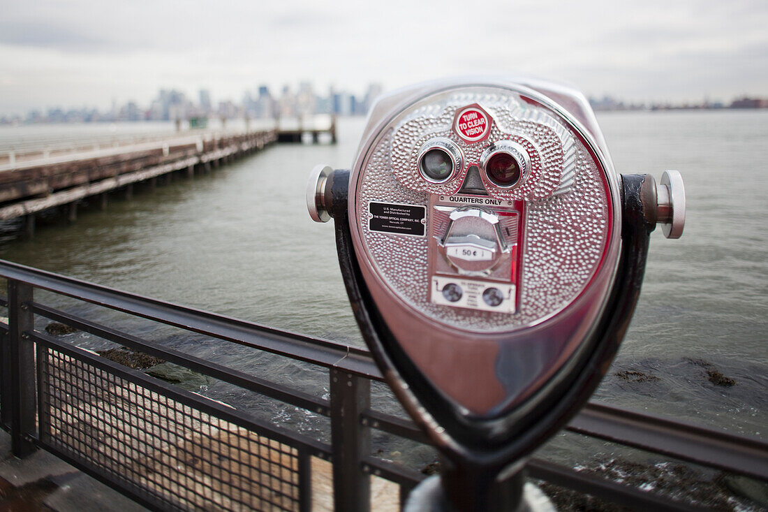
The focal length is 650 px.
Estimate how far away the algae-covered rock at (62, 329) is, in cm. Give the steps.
Edge pixels: (45, 327), (76, 331)
True size ≈ 26.9 cm
Size in pixels = √((76 - 45)² + (331 - 327)²) = 31 px
Distance from the camera = focal length × true size / size in pixels = 650 × 26.9 / 31 = 564.0 cm
